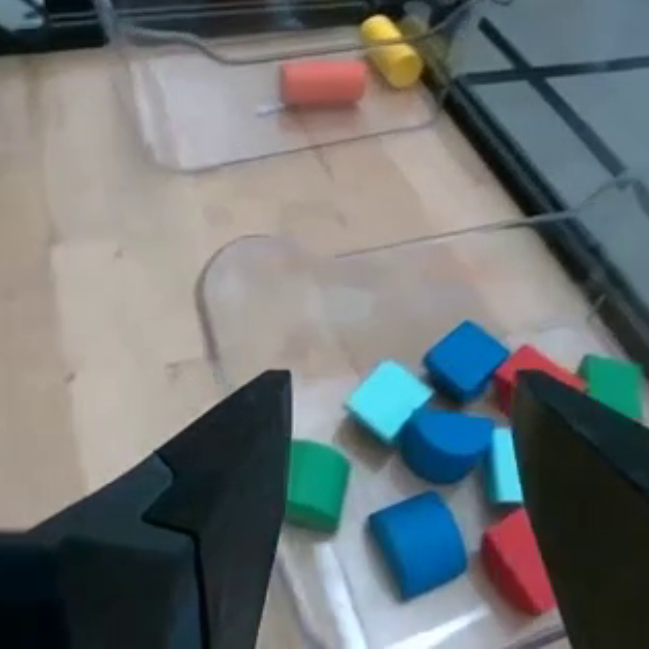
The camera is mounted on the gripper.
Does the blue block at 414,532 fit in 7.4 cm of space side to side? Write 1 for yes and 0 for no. 1
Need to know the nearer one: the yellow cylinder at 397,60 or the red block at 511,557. the red block
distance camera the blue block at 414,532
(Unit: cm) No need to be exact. 28 cm
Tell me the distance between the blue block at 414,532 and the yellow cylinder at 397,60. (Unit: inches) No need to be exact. 14 in
